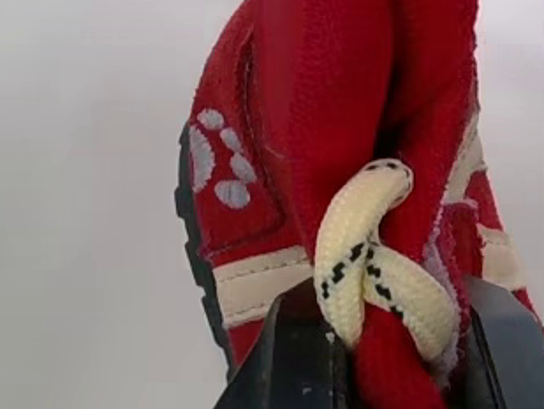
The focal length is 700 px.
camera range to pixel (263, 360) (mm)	70
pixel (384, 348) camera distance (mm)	67
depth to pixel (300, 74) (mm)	76
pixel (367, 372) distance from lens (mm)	67
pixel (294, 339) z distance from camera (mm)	72
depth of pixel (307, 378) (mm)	66
